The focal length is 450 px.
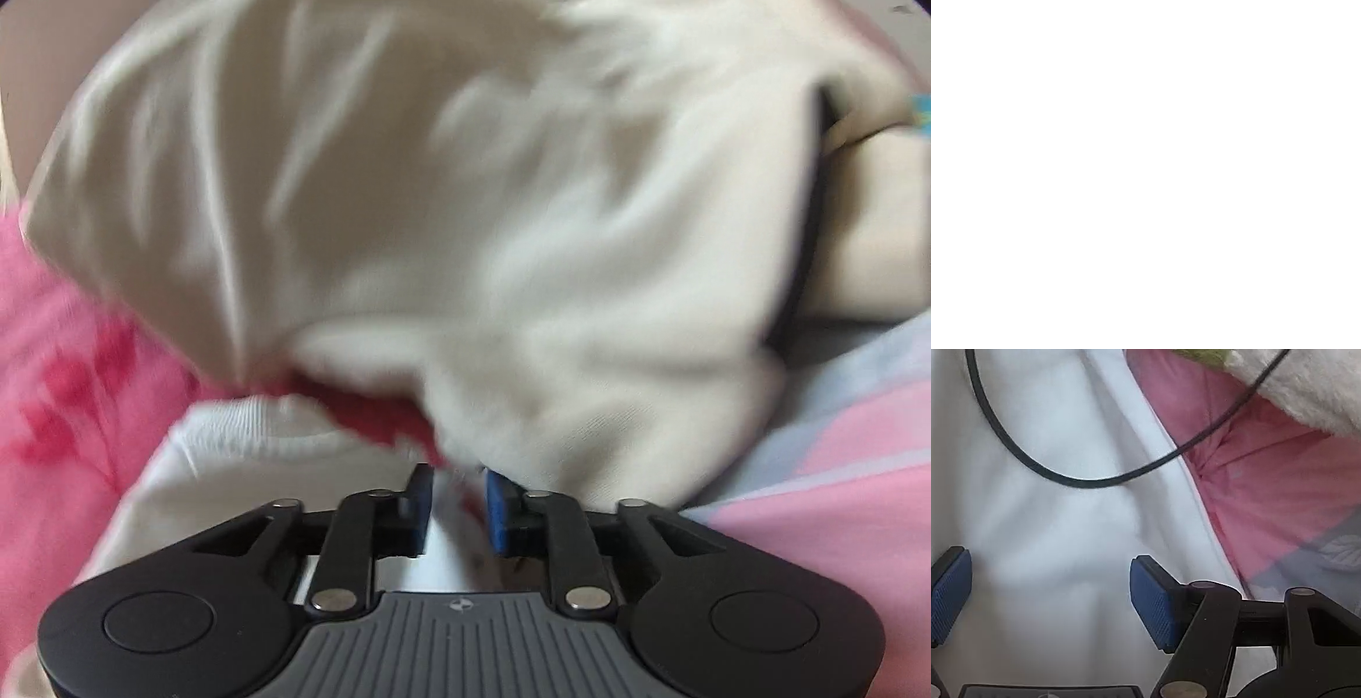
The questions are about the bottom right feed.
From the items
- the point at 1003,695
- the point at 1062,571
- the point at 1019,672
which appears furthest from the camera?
the point at 1062,571

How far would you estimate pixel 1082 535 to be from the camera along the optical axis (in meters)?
0.196

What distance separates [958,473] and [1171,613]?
0.294ft

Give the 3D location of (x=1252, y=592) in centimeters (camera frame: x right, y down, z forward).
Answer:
(12.0, 7.7, 49.0)

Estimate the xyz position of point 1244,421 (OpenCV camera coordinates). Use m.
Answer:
(0.114, -0.111, 0.495)

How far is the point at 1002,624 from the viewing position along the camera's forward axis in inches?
5.65

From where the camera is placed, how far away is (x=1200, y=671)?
0.249 ft

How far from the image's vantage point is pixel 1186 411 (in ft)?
1.567

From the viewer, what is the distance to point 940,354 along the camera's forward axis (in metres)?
0.151

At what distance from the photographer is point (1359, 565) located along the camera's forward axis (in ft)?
1.467

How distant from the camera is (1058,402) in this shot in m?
0.221

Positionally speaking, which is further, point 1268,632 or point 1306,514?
point 1306,514

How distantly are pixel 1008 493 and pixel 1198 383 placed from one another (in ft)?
1.155

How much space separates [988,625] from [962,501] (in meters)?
0.044

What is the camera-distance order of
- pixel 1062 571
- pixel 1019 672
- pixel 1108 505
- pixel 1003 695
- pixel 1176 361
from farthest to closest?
pixel 1176 361 > pixel 1108 505 > pixel 1062 571 > pixel 1019 672 > pixel 1003 695

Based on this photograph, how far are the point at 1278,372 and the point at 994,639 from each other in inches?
9.87

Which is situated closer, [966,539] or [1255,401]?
[966,539]

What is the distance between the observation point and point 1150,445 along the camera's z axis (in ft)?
1.087

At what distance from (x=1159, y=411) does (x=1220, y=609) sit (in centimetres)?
40.2

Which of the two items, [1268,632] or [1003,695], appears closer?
[1003,695]

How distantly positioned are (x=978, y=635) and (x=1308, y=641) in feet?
0.322

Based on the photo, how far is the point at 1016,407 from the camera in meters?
0.193

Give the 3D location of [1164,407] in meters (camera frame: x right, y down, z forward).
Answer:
(0.022, -0.123, 0.475)
